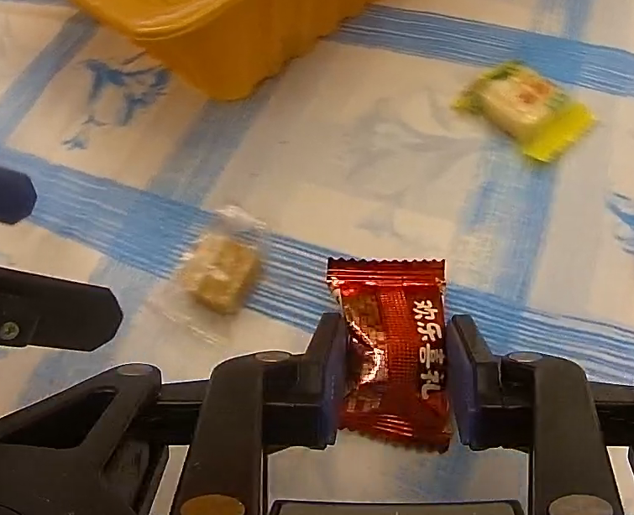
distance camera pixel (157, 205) 218 mm
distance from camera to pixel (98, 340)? 164 mm
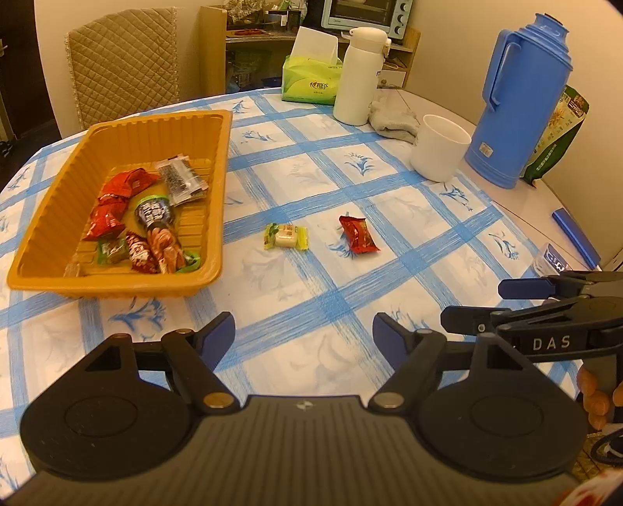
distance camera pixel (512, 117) 376 mm
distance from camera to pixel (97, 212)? 253 mm
